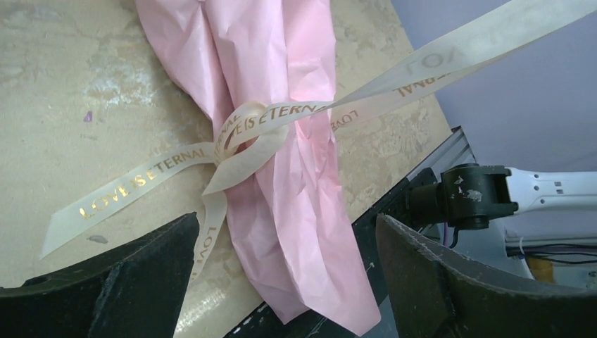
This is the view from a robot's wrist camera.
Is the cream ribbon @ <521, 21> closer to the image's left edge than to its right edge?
No
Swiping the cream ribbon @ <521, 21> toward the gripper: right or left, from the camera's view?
Left
